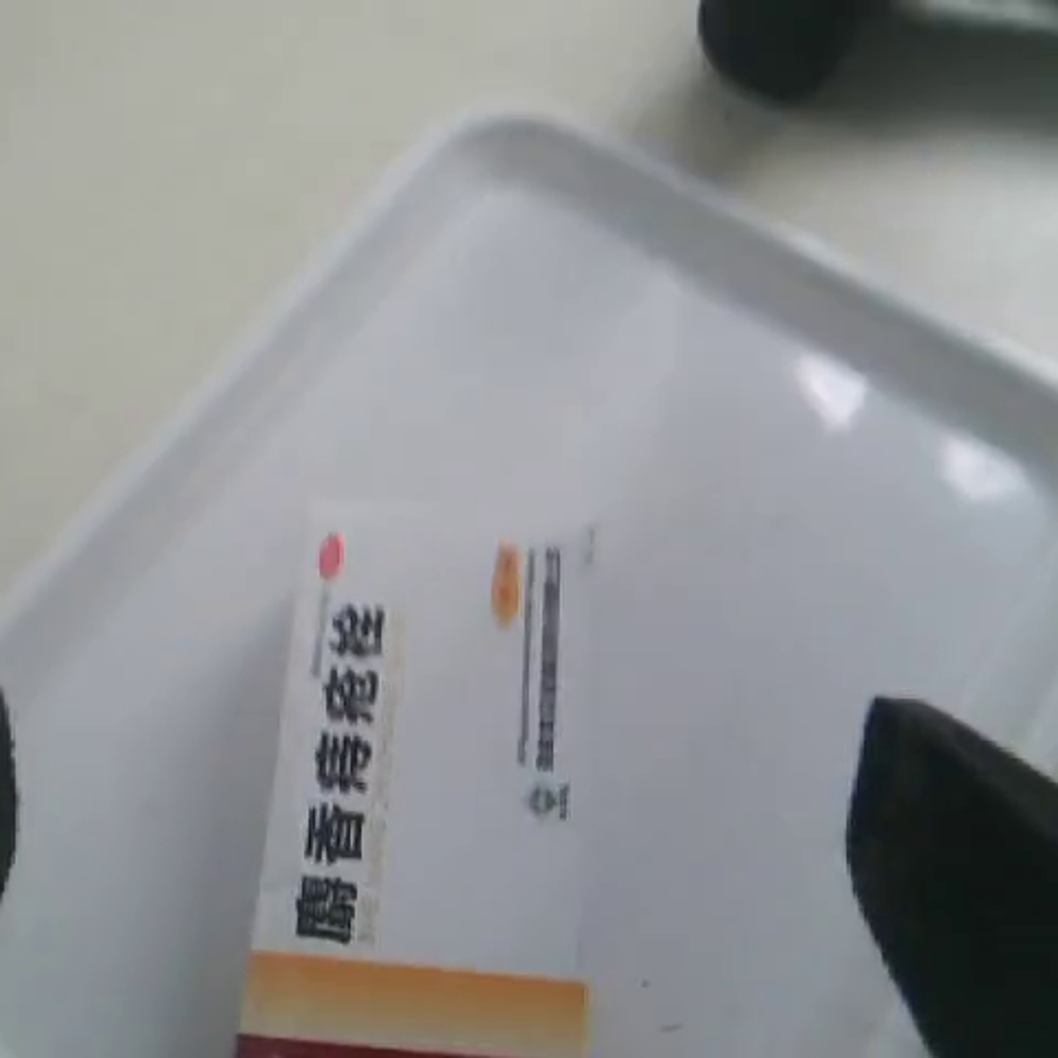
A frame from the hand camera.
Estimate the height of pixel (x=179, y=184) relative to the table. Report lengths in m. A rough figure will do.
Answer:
0.00m
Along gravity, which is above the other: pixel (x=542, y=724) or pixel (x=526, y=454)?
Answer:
Pixel (x=542, y=724)
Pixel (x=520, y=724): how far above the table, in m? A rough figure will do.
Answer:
0.04m
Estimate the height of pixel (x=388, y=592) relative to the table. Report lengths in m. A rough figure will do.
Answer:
0.04m
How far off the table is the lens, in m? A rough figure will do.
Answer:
0.24m
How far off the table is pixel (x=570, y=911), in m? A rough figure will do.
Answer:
0.03m
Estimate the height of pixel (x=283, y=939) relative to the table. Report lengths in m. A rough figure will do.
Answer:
0.04m
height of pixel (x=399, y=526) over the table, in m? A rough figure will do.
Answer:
0.04m
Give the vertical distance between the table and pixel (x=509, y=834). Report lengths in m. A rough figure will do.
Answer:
0.04m
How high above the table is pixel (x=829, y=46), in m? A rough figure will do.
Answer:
0.02m
